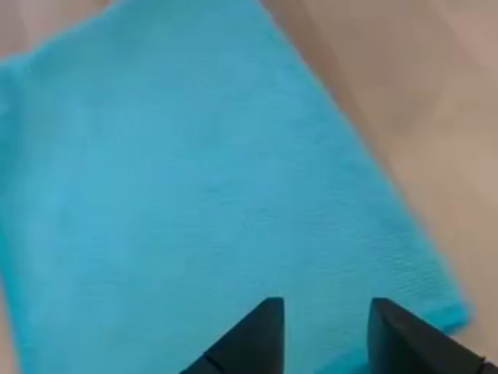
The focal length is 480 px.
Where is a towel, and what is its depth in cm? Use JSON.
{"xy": [186, 196], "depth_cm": 20.1}
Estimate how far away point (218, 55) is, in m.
0.22
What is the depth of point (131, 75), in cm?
22.9
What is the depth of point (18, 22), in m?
0.27
